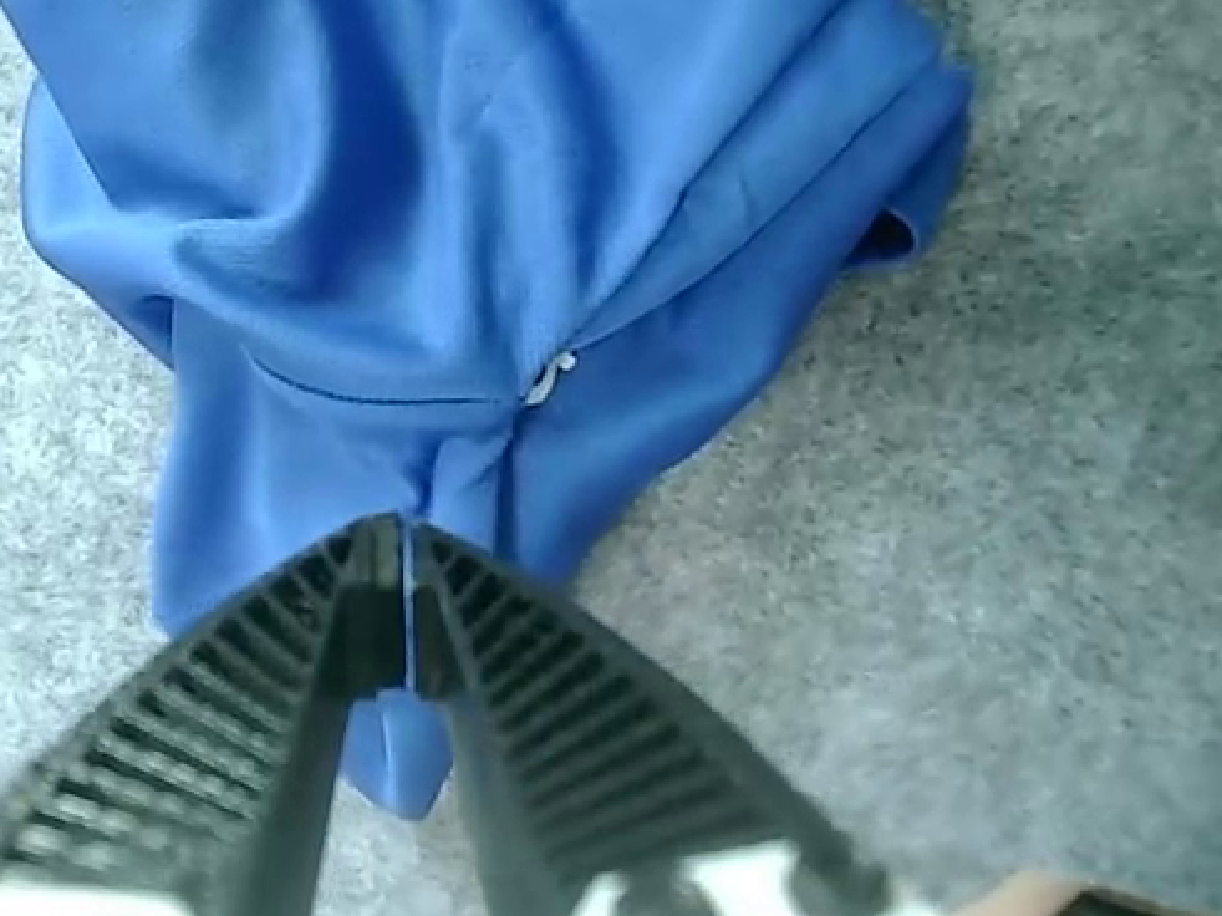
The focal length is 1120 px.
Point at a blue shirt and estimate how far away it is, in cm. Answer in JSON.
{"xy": [424, 130], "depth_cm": 19.1}
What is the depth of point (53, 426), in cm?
27.0
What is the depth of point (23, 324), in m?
0.272
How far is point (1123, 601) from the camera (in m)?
0.190
